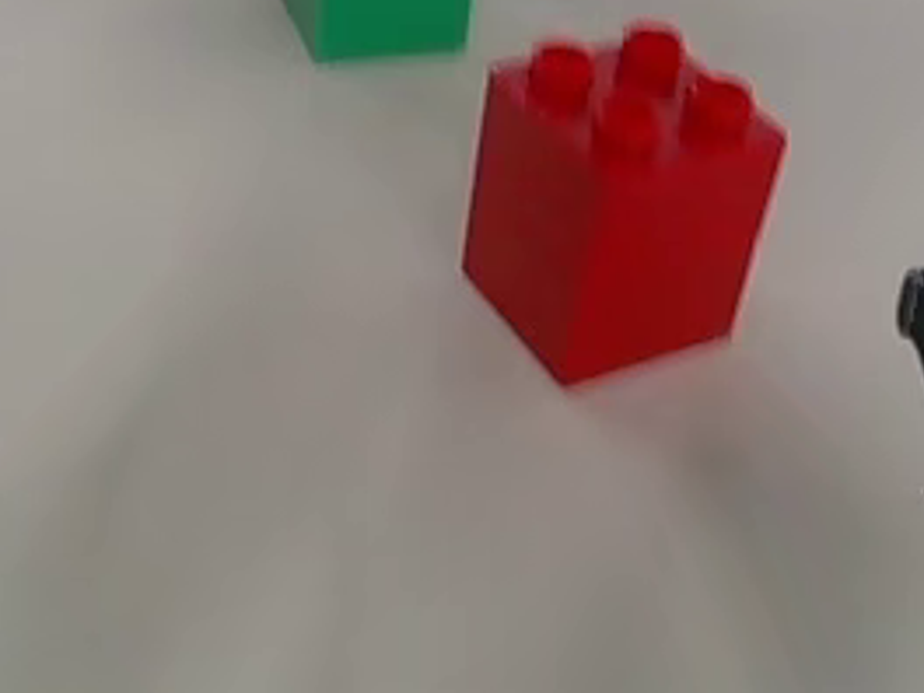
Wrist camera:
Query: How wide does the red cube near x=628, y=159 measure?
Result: 4.3 cm
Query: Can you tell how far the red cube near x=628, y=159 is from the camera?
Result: 18.6 cm
